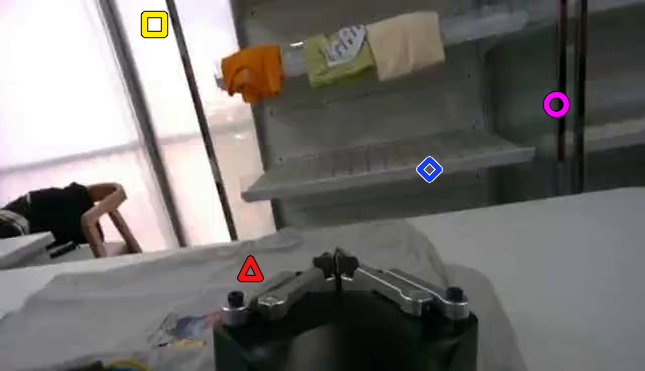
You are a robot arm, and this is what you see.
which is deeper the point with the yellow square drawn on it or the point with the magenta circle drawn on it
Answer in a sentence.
That's the point with the yellow square drawn on it.
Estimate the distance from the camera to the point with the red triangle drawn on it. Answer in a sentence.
The camera is 43.8cm from the point with the red triangle drawn on it.
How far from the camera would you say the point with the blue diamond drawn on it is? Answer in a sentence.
The camera is 99.5cm from the point with the blue diamond drawn on it.
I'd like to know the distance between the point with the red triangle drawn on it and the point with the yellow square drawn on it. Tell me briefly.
~160.3cm
